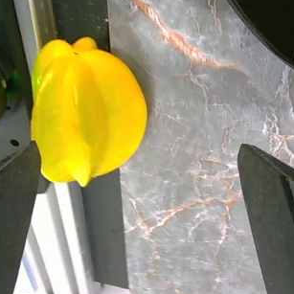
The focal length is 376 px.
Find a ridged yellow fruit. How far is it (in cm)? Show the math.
Location: (88, 109)
Endpoints: (89, 37), (89, 181)
Size in pixels = 181 − 37 = 144 px
Actual size ≈ 7.3 cm
Depth = focal length × actual size / size in pixels = 376 × 7.3 / 144 = 19.1 cm
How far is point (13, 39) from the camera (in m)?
0.194
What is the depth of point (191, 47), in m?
0.181
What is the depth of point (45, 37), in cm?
20.4
